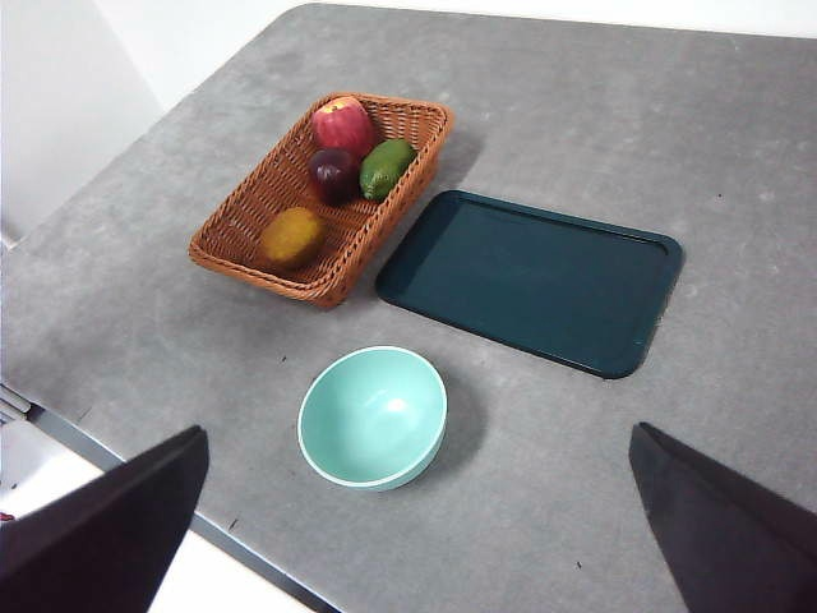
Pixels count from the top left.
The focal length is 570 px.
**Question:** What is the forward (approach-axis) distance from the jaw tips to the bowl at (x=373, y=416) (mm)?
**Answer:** Estimated 321 mm.

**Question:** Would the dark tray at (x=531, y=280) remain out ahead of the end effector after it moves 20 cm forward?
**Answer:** yep

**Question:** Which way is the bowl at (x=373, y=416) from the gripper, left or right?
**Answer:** Left, no doubt.

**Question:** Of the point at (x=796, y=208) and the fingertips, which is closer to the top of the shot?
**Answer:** The point at (x=796, y=208) is closer to the top edge than the fingertips.

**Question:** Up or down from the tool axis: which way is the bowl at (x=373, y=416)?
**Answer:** To aim directly at the bowl at (x=373, y=416), the end effector must shift, in its own frame, down.

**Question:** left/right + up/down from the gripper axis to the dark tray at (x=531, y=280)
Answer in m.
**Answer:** Shift 0.109 m to the right and 0.107 m down.

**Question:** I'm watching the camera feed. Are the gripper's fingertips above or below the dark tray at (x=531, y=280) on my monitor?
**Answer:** The gripper's fingertips appear below the dark tray at (x=531, y=280) in the frame.

